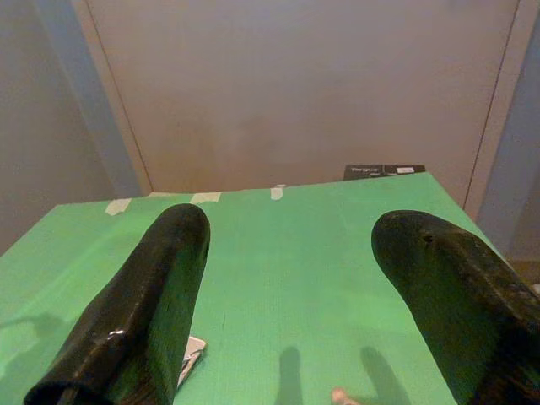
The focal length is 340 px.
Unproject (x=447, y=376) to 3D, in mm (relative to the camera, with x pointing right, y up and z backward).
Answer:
(41, -40, -75)

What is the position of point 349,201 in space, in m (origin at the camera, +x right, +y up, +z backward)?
(0.120, -0.004, -0.483)

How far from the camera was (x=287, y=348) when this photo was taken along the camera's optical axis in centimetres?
28.9

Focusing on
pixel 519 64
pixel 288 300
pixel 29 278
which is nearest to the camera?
pixel 288 300

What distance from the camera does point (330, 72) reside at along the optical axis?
0.761 m

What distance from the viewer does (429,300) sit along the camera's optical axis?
7.8 centimetres

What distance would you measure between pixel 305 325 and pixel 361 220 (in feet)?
0.587

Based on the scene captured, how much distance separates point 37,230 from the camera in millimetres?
517

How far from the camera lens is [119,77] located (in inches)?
33.77

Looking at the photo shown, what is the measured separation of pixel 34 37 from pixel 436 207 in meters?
0.938

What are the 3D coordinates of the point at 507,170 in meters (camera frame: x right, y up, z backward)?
(0.584, 0.068, -0.808)

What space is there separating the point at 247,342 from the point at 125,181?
84.6 cm

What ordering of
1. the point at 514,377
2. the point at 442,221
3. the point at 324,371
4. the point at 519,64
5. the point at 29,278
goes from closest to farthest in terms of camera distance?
the point at 514,377, the point at 442,221, the point at 324,371, the point at 29,278, the point at 519,64

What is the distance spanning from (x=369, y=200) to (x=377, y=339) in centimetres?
23.1

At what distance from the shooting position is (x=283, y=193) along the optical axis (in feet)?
1.721

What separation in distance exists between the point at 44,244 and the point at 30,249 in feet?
0.055

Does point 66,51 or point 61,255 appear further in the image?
point 66,51

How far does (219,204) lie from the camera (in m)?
0.517

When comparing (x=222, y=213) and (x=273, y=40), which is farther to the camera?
(x=273, y=40)

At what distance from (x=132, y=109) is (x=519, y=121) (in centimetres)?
92.6

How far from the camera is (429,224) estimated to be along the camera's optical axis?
82 millimetres

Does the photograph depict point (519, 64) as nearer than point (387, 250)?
No

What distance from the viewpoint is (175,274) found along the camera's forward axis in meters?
0.071
